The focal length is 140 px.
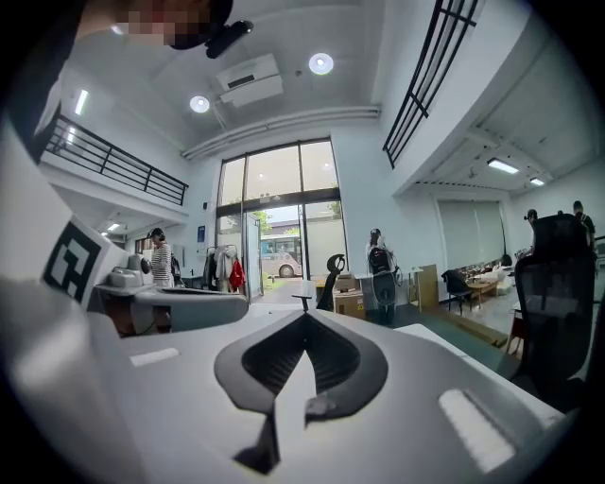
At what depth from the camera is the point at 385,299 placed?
1.709 metres

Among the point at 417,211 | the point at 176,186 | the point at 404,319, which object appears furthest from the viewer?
the point at 176,186

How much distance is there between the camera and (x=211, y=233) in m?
3.301

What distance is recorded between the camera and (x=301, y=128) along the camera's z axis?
316.9 cm

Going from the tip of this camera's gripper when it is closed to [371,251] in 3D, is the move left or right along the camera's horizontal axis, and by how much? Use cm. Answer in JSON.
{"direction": "right", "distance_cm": 95.3}

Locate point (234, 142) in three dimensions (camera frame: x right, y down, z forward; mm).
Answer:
(-1980, -2740, 3304)

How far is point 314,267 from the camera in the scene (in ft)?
10.241

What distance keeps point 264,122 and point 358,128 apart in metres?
2.407

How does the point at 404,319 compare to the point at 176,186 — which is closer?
the point at 404,319

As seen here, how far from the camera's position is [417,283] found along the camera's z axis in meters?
2.057

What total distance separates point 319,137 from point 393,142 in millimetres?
1944

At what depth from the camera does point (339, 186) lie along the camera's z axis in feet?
9.813

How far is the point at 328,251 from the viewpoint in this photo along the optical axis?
3101 millimetres

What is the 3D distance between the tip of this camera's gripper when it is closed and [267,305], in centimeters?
327.2

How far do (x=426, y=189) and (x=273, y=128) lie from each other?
3.991 meters

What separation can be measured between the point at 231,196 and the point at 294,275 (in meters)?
2.750

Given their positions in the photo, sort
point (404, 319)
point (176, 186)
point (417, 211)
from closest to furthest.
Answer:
point (404, 319) < point (417, 211) < point (176, 186)

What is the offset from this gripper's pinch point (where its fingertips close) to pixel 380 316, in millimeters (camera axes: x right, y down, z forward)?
(1160, 1126, 1769)

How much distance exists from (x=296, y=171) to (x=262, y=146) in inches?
54.68

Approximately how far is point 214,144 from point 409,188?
5.198 meters

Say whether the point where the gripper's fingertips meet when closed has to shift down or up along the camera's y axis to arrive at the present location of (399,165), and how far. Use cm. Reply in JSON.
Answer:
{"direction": "up", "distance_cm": 139.9}

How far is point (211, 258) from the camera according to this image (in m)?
2.941

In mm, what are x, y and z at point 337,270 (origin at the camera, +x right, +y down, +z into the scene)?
(275, 265, 1163)

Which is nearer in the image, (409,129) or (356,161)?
(409,129)

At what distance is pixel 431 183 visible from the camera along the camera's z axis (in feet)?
8.132

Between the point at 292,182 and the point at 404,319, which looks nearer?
the point at 404,319

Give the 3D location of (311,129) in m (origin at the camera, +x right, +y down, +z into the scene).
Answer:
(0.162, -2.870, 3.145)
